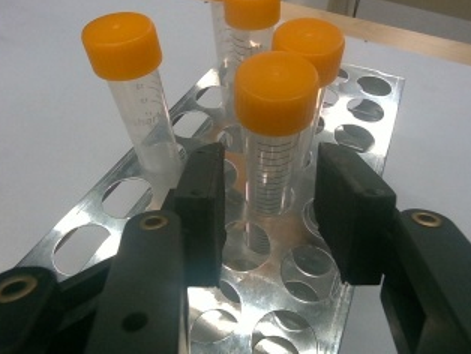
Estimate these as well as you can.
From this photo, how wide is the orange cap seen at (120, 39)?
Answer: 19 mm.
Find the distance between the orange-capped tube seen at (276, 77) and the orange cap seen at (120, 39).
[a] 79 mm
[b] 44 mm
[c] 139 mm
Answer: [b] 44 mm
